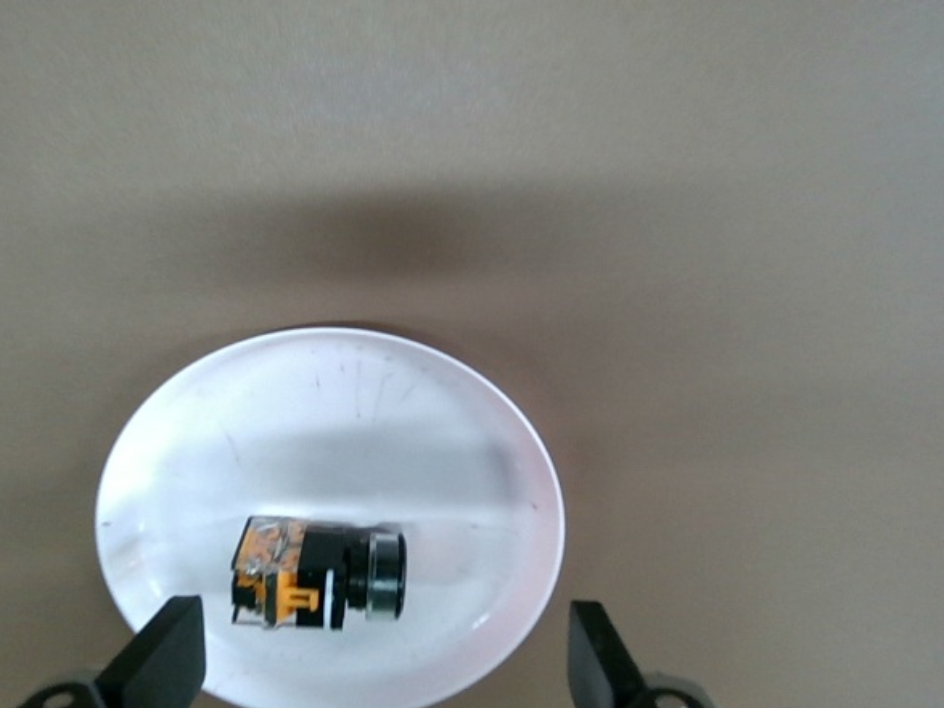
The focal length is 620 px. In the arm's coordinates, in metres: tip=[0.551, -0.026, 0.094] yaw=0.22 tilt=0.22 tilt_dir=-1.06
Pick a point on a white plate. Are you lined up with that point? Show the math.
White plate: pixel (362, 427)
Going straight down, the gripper lands at: (389, 457)
Offset right in the picture ~ -0.010 m
Offset up in the picture ~ 0.014 m
Picture right, in the arm's axes = (cos(yaw), sin(yaw)) = (cos(0.22), sin(0.22)) = (0.976, 0.218)
Picture up, in the arm's axes = (-sin(yaw), cos(yaw)) = (-0.218, 0.976)
Move = offset right * picture right + offset up * picture up = -0.010 * (0.976, 0.218) + 0.014 * (-0.218, 0.976) = (-0.013, 0.011) m
Target = tip + move = (0.551, -0.026) + (-0.013, 0.011) = (0.538, -0.015) m
Length of the move = sqrt((-0.013)**2 + 0.011**2) = 0.017 m
Lined up (within 0.02 m)? 0.017 < 0.02, so yes
